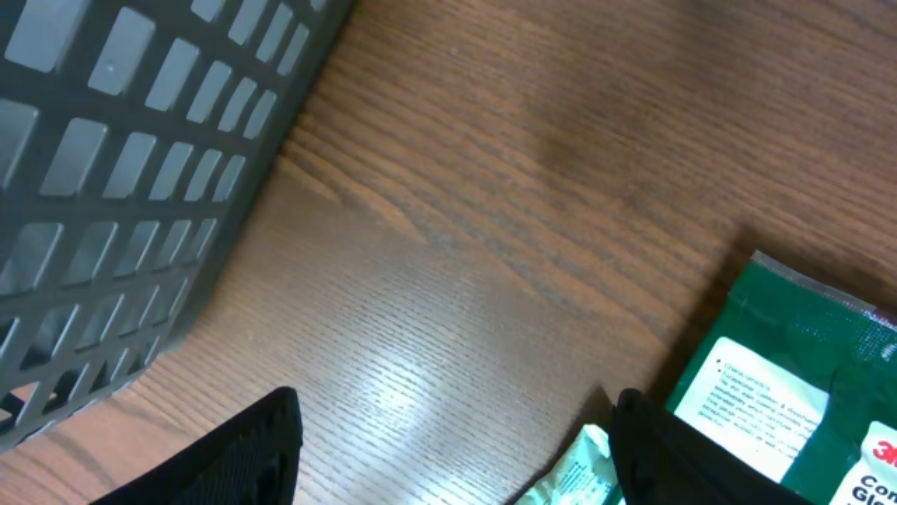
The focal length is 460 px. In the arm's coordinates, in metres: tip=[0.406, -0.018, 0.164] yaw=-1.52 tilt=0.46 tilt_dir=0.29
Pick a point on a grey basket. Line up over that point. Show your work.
Grey basket: pixel (154, 86)
Spot straight below the gripper: (485, 308)
Error right in the image ≈ -0.109 m
Error up in the image ≈ 0.090 m
Image right, in the arm's axes = (cos(yaw), sin(yaw)) = (cos(-1.52), sin(-1.52)) = (0.051, -0.999)
Image up, in the arm's axes = (-sin(yaw), cos(yaw)) = (0.999, 0.051)
Move = error right * image right + error up * image up = -0.109 * (0.051, -0.999) + 0.090 * (0.999, 0.051) = (0.084, 0.113) m
Goal = tip + move = (0.406, -0.018) + (0.084, 0.113) = (0.490, 0.095) m
Distance to move = sqrt(0.084^2 + 0.113^2) = 0.141 m
Lined up already (within 0.02 m)? 0.141 >= 0.02, so no
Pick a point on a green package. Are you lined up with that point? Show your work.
Green package: pixel (786, 390)
Spot straight below the gripper: (485, 308)
Error right in the image ≈ 0.142 m
Error up in the image ≈ -0.029 m
Image right, in the arm's axes = (cos(yaw), sin(yaw)) = (cos(-1.52), sin(-1.52)) = (0.051, -0.999)
Image up, in the arm's axes = (-sin(yaw), cos(yaw)) = (0.999, 0.051)
Move = error right * image right + error up * image up = 0.142 * (0.051, -0.999) + (-0.029) * (0.999, 0.051) = (-0.022, -0.143) m
Goal = tip + move = (0.406, -0.018) + (-0.022, -0.143) = (0.384, -0.161) m
Distance to move = sqrt((-0.022)^2 + (-0.143)^2) = 0.145 m
Lined up (within 0.02 m)? 0.145 >= 0.02, so no
